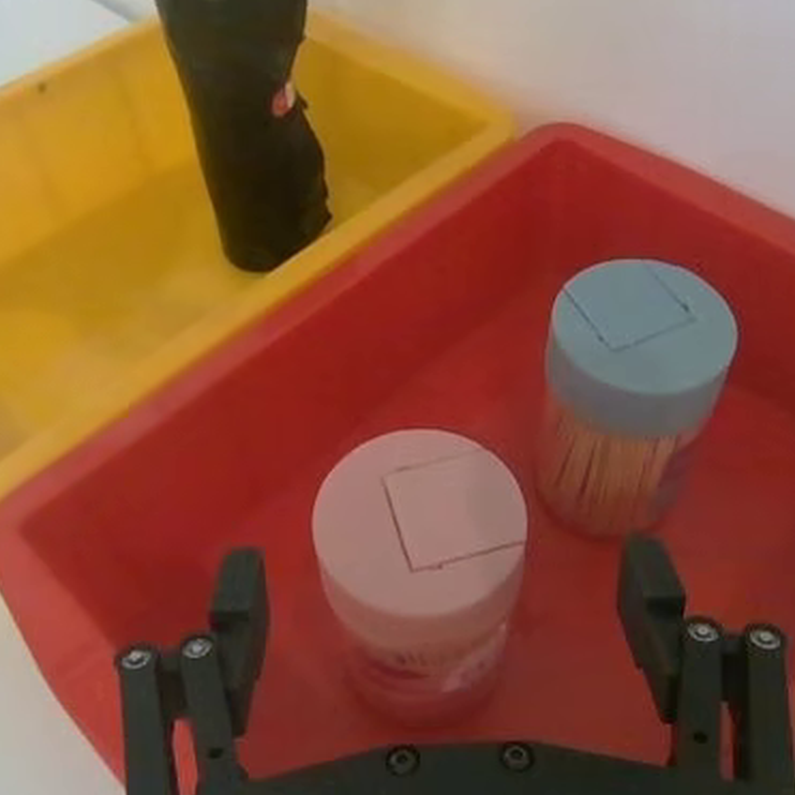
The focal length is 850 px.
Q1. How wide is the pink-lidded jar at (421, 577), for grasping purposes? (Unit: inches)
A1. ~1.8 inches

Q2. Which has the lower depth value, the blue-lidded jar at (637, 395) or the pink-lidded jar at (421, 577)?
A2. the pink-lidded jar

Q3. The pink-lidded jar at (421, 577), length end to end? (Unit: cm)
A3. ~6.9 centimeters

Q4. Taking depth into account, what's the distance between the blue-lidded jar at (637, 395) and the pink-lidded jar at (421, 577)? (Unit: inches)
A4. ~2.9 inches

